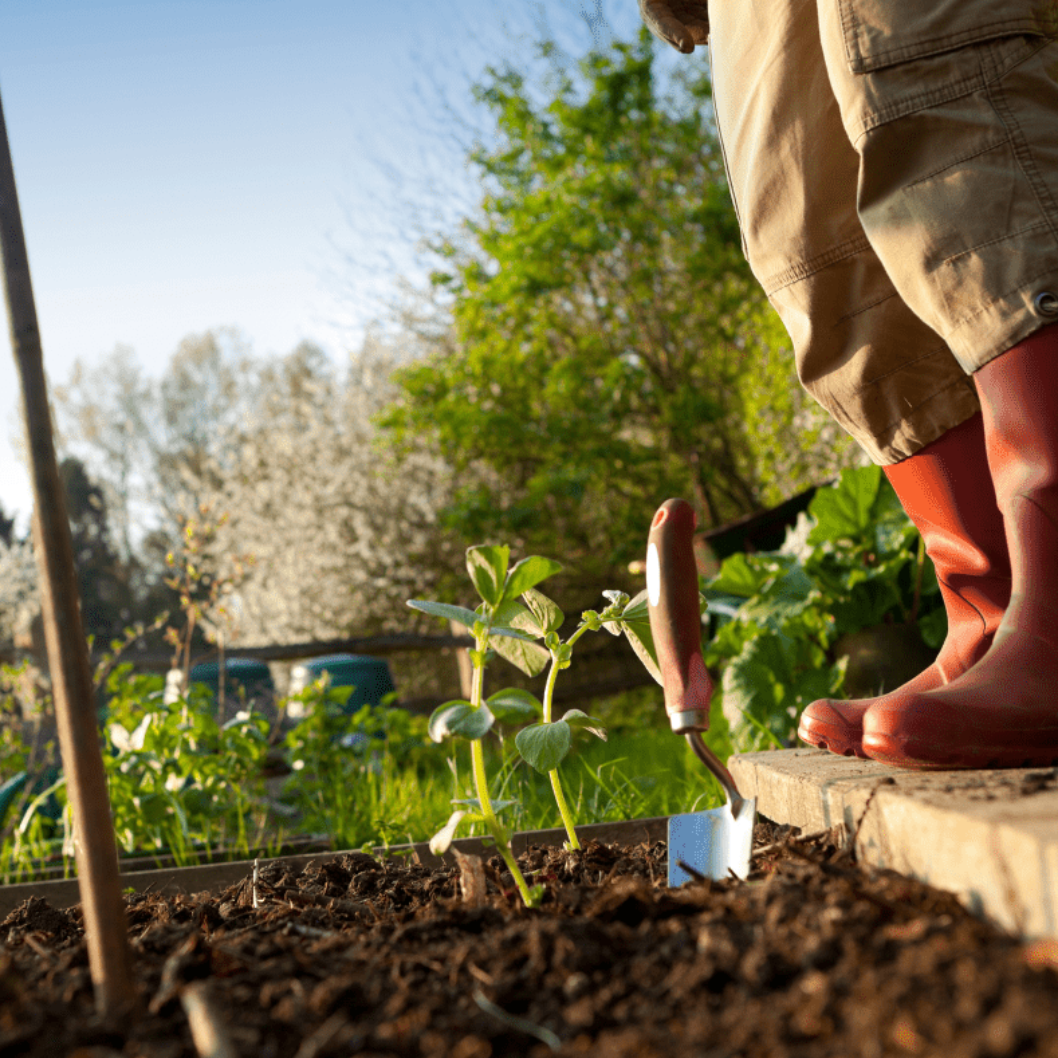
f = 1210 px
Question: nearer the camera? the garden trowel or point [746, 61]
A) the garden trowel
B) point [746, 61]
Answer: A)

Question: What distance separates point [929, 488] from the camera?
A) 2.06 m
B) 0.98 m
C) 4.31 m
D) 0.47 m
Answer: B)

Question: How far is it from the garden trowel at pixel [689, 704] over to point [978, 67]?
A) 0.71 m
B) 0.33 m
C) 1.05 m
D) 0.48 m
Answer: D)

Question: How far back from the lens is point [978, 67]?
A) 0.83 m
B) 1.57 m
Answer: A)

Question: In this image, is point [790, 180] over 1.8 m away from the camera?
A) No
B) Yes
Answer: A)

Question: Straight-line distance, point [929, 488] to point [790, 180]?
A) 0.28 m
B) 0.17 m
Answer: A)

